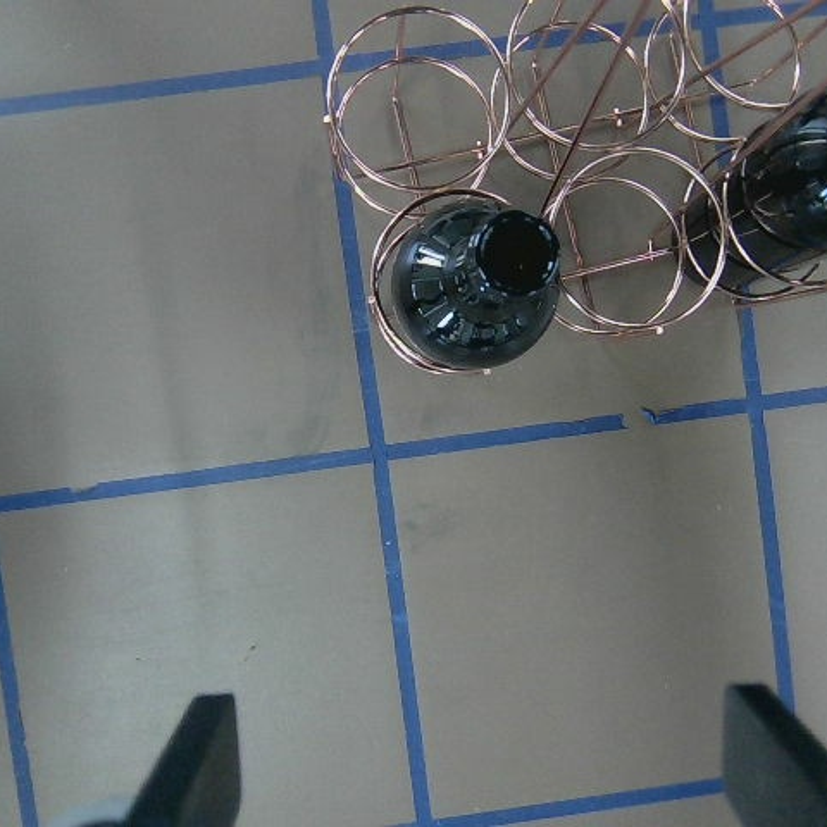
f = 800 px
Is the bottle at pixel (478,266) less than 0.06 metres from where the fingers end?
No

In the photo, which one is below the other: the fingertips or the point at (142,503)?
The fingertips

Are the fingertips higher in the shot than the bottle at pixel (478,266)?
No

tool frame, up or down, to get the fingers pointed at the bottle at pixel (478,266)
Up

